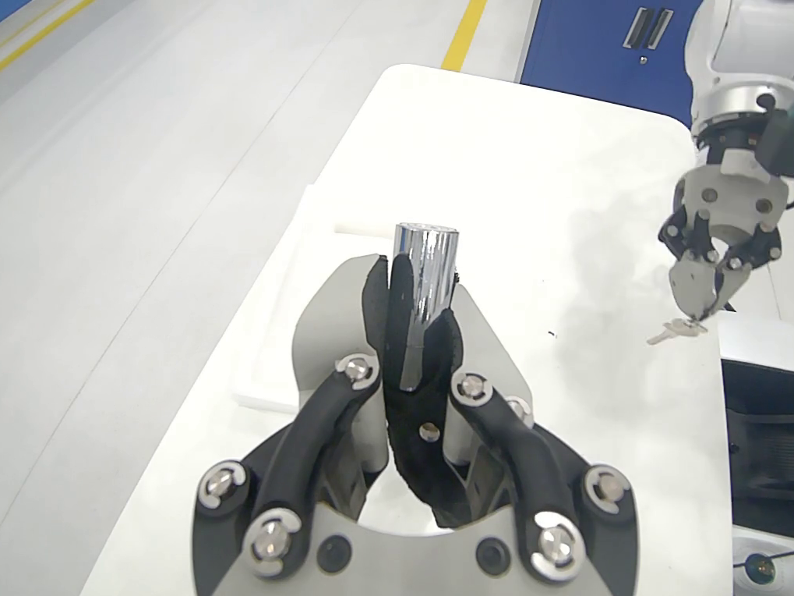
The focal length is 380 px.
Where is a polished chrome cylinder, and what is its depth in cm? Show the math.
Position in the image: (428, 246)
Endpoints: (413, 388), (427, 224)
Span in pixels = √((427 - 413)² + (388 - 224)²) = 165 px
Real span ≈ 5.1 cm
Distance from the camera = focal length · real span / span in pixels = 380 · 5.1 / 165 = 11.7 cm
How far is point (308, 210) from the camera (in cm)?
50.9
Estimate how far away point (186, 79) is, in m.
1.75
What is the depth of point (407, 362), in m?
0.12
